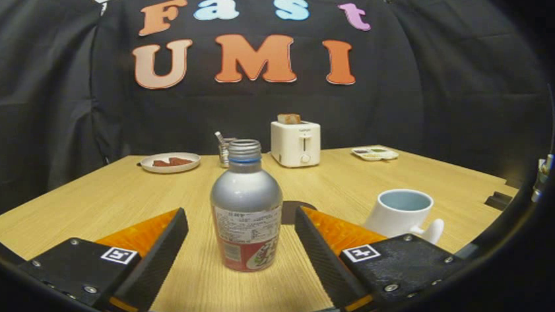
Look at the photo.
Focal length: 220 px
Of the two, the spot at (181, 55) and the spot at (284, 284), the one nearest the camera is the spot at (284, 284).
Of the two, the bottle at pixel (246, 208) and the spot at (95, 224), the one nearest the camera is the bottle at pixel (246, 208).
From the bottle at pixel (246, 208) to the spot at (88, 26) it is 106 cm.
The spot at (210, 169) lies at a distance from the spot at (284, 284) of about 46 cm.
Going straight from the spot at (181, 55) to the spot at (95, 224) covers 72 cm.
